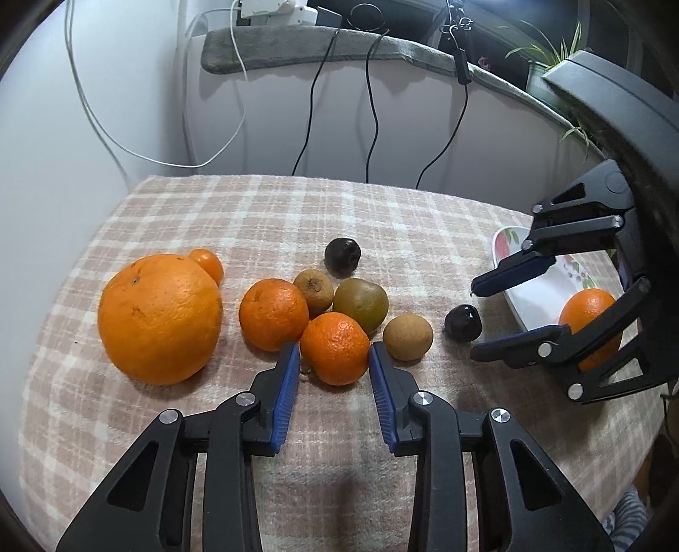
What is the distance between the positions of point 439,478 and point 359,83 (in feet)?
1.52

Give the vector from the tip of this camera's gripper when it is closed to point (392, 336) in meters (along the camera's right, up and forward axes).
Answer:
(0.032, 0.005, 0.008)

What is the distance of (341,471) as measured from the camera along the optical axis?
0.333 feet

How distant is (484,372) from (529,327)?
0.226 feet

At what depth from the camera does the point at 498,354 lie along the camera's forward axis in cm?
11.8

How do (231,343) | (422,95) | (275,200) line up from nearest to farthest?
(231,343) < (275,200) < (422,95)

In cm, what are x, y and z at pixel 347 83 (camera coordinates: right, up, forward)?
(2.0, 31.8, 32.9)

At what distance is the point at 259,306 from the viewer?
0.416ft

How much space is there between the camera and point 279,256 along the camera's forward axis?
0.19m

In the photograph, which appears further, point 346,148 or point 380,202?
point 346,148

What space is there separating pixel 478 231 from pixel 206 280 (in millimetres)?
268

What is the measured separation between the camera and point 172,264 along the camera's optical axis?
0.11 m

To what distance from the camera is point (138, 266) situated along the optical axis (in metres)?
0.10

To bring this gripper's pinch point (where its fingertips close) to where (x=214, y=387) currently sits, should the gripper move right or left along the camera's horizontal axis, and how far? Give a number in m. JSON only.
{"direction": "left", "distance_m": 0.064}

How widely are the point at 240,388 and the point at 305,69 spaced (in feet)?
1.41

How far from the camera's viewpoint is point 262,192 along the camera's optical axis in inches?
9.71

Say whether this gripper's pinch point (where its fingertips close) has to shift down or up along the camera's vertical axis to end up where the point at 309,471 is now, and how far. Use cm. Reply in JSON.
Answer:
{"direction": "down", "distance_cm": 5.5}

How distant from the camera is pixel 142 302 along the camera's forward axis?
0.09m

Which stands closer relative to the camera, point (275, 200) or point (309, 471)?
point (309, 471)

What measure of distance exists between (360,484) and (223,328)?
0.12 metres

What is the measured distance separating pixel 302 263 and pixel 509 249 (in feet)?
0.61

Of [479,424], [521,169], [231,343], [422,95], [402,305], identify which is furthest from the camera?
[521,169]

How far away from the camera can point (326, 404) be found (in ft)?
0.41

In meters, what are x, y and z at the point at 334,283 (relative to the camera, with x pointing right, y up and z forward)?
(0.000, 0.000, 0.182)

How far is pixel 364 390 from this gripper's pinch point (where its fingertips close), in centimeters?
3.0

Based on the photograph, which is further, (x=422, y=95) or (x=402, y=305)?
(x=422, y=95)

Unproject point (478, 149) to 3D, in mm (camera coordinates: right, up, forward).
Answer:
(286, 264, 414)
